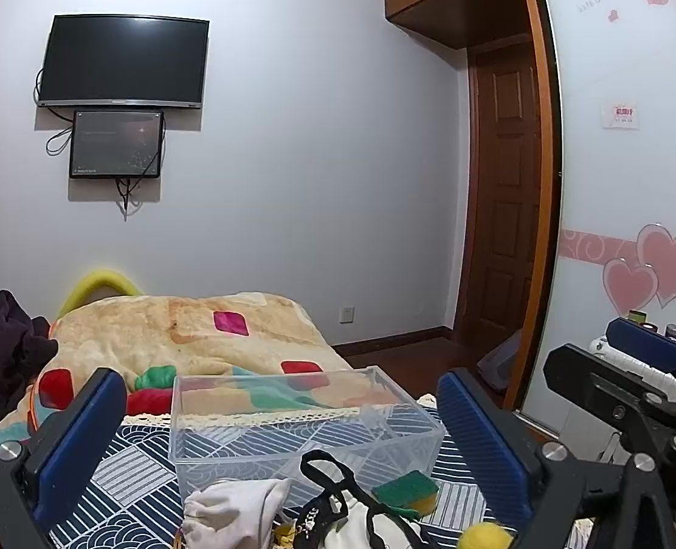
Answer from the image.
what depth is pixel (290, 205) at
Answer:
Pixel (290, 205) sits 1.79m from the camera.
Depth check: which is nearer the camera, pixel (399, 234) or pixel (70, 535)?
Answer:
Comparing pixel (399, 234) with pixel (70, 535), the nearer to the camera is pixel (70, 535).
Which one is farther, camera-wise: pixel (359, 132) or pixel (480, 516)?
Answer:
Of the pair pixel (359, 132) and pixel (480, 516), the one farther out is pixel (359, 132).
Find the distance between pixel (359, 132) and pixel (300, 168).
Answer:
The direct distance between pixel (359, 132) and pixel (300, 168) works out to 0.42m.
Depth to pixel (225, 199), please.
Answer:
As far as I can tell, pixel (225, 199) is 1.61m from the camera.
Please give distance of pixel (225, 199) from pixel (399, 234).
Answer:
In the real scene, pixel (225, 199) and pixel (399, 234) are separated by 1.06m, point to point.
What's the distance from my viewpoint to pixel (300, 168)?
Answer:
The depth of pixel (300, 168) is 1.77m.
Estimate how far pixel (70, 535) lies from pixel (290, 205) in the physical scene.
Answer:
A string stretched from pixel (290, 205) to pixel (70, 535) would measure 1.69m.
